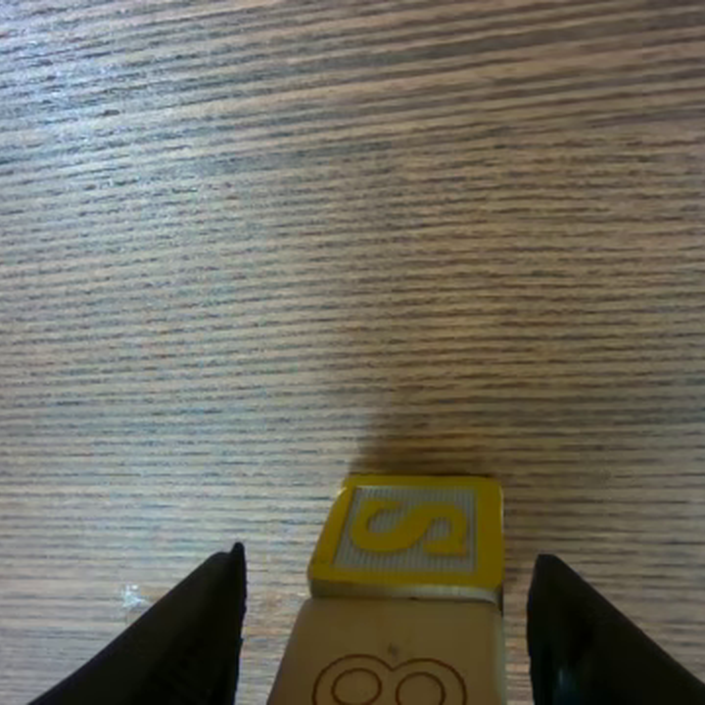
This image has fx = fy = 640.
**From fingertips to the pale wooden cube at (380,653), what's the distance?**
About 1.2 centimeters straight-line.

